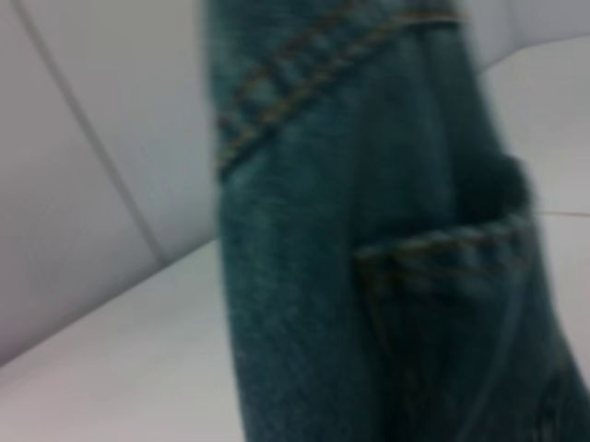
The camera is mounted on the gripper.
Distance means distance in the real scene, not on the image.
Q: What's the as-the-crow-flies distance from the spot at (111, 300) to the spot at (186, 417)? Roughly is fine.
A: 13 inches.
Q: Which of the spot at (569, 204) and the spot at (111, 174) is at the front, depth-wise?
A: The spot at (569, 204).
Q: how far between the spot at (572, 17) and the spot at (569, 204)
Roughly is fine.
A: 23 inches.
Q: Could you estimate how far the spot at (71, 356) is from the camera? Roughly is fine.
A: 23 inches.
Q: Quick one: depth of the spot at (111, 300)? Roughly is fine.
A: 27 inches.
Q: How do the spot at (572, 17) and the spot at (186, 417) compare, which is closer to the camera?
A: The spot at (186, 417).
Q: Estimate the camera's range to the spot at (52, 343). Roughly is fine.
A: 25 inches.
